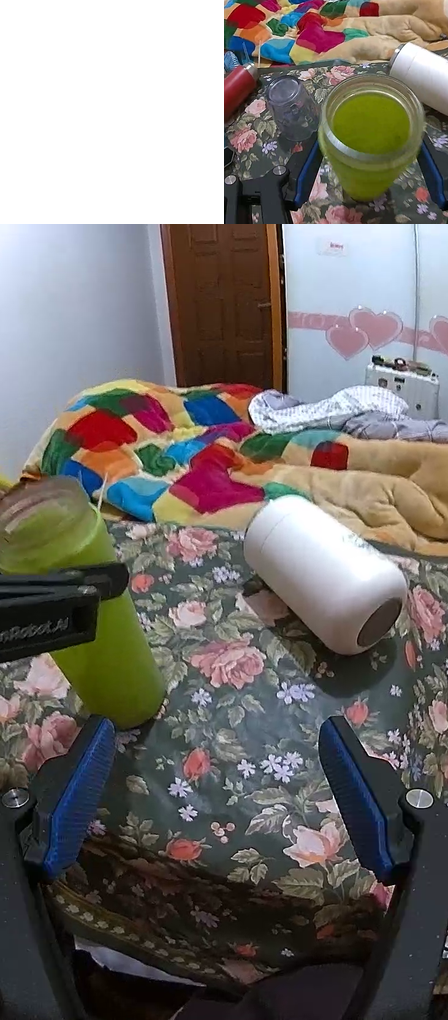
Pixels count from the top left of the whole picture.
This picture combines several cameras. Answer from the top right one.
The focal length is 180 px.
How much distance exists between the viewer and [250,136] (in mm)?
296

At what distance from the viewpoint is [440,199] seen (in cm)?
6.1

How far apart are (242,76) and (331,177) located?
0.804 ft

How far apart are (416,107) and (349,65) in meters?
0.29

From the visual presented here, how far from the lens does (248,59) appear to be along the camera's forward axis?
0.55 m

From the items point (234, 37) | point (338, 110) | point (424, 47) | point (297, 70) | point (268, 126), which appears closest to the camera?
point (338, 110)

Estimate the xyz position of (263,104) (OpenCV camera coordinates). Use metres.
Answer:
(-0.143, -0.012, 0.334)

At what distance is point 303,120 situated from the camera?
25.8 centimetres

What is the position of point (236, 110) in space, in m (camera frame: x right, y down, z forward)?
(-0.208, 0.003, 0.332)

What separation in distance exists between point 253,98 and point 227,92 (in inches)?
2.44

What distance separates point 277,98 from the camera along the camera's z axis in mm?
228

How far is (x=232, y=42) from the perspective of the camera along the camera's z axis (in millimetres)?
572

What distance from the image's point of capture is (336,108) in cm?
10.2

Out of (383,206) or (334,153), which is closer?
(334,153)

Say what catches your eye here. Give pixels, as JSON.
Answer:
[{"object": "green cup", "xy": [371, 135]}]

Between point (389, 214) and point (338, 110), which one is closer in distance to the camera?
point (338, 110)

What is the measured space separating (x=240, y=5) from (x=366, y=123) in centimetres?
82.6

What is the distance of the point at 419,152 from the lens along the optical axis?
0.304ft
